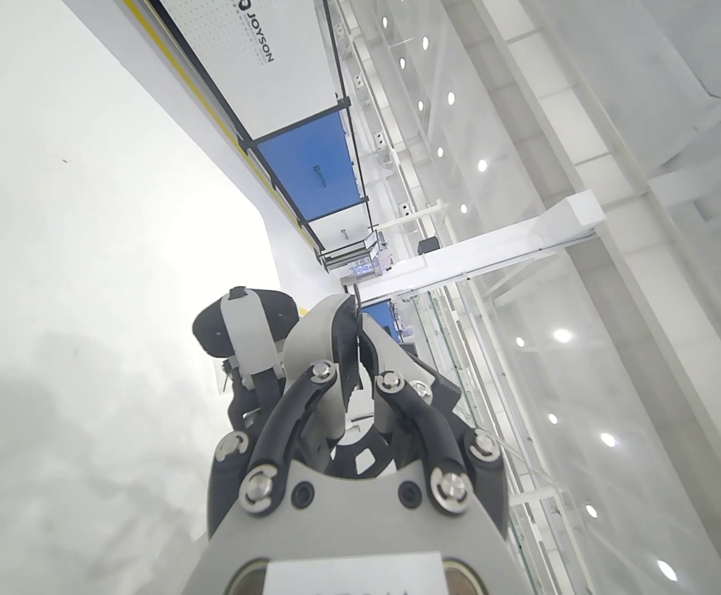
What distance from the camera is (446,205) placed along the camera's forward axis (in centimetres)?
446.3

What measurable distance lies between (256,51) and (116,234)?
2.294 meters

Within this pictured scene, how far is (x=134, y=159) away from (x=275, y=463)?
41.7cm

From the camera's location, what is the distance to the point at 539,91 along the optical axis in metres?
2.630

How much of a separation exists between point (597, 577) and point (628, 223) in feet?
15.660

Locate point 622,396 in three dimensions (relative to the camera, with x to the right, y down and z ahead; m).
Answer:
(2.841, 0.879, 2.628)

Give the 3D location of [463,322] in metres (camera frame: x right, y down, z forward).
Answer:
(2.139, 0.186, 5.017)

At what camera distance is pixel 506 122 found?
324.4 cm

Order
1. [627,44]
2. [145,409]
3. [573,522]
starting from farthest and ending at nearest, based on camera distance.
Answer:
[573,522] → [627,44] → [145,409]

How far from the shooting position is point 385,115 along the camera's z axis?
15.696 ft

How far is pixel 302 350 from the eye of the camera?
0.108 m

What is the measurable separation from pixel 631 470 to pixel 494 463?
430.4cm

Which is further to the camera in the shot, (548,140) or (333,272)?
(333,272)

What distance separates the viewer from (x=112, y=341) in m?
0.225

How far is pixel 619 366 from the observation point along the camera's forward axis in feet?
8.543

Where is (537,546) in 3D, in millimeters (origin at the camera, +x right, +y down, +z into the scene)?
(2874, 3670, 3848)

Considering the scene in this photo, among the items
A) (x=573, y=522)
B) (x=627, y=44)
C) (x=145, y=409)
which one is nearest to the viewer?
(x=145, y=409)

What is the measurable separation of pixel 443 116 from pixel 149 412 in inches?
209.97

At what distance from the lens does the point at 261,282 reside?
0.563m

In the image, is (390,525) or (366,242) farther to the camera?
(366,242)

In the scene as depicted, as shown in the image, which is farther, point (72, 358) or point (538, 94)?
point (538, 94)

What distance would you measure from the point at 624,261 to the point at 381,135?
4.106 metres

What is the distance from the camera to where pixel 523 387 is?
13.820ft
